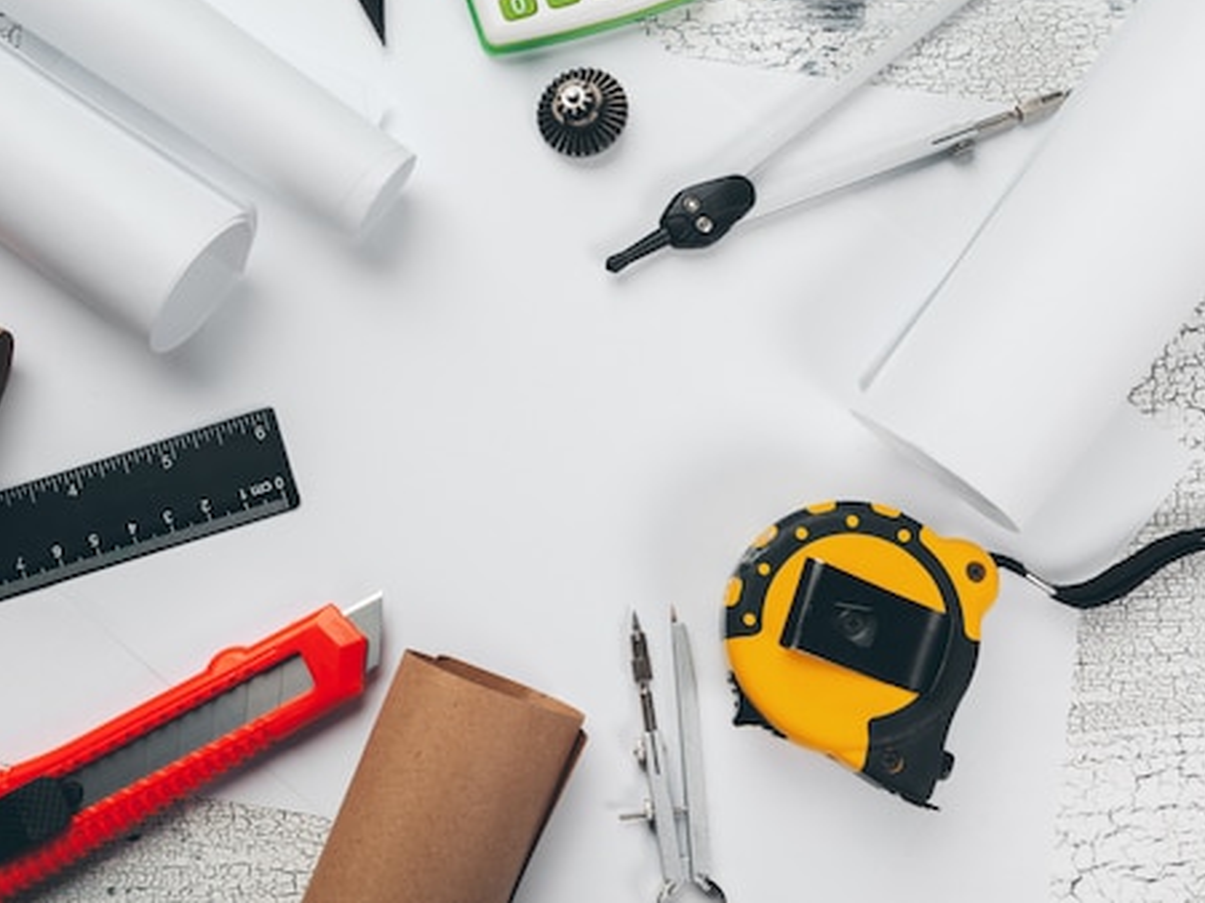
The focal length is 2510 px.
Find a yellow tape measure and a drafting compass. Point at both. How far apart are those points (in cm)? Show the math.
Yellow tape measure: at (896, 626), depth ~ 61.5 cm
Drafting compass: at (762, 201), depth ~ 64.6 cm
Difference in the image plane ~ 11.0 cm
Depth difference = 64.6 - 61.5 = 3.1 cm
Straight-line distance = sqrt(difference in the image plane**2 + depth difference**2) = sqrt(11.0**2 + 3.1**2) = 11.4 cm
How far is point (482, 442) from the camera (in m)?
0.645
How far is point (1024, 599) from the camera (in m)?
0.647
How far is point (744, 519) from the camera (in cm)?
64.7
